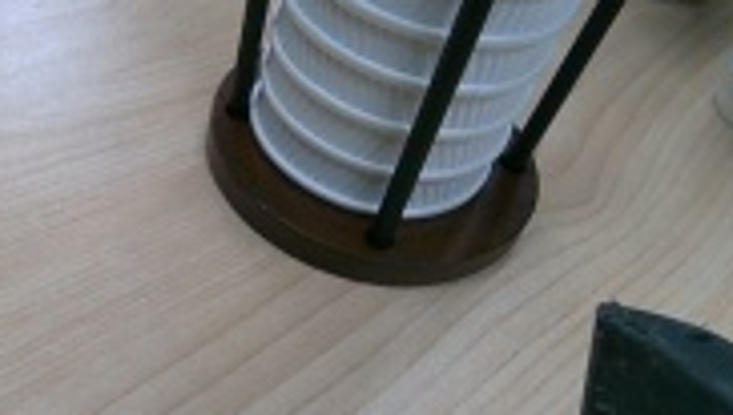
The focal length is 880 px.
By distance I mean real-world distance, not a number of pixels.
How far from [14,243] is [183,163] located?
0.208ft

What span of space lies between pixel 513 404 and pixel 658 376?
159 millimetres

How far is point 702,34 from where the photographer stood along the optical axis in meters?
0.43

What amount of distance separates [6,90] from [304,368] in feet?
0.45

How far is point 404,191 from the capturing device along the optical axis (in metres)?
0.24

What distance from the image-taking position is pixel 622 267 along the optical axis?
30.0 centimetres

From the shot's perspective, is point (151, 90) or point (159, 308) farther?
point (151, 90)

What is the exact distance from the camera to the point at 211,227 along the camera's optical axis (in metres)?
0.26

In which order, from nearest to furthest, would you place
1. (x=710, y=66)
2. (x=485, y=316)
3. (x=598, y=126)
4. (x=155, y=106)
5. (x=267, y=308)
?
(x=267, y=308) < (x=485, y=316) < (x=155, y=106) < (x=598, y=126) < (x=710, y=66)

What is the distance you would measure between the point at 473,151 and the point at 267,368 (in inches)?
3.33

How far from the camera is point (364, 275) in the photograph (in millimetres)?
258

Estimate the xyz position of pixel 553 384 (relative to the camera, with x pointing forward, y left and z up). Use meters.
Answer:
(0.255, -0.051, -0.050)

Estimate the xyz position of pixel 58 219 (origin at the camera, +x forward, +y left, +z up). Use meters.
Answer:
(0.242, 0.089, -0.003)

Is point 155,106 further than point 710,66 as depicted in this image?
No

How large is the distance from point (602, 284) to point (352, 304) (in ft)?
0.28

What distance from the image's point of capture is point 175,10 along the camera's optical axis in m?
0.33

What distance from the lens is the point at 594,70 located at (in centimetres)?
38.1

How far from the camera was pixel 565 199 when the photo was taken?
12.48 inches

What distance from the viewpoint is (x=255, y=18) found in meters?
0.26

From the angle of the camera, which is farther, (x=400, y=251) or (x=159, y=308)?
(x=400, y=251)

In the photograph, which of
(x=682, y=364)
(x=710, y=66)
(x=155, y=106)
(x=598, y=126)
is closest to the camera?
(x=682, y=364)

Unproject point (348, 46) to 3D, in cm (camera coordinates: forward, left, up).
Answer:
(23.4, 0.6, 4.1)

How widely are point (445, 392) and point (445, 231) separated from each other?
0.05 meters
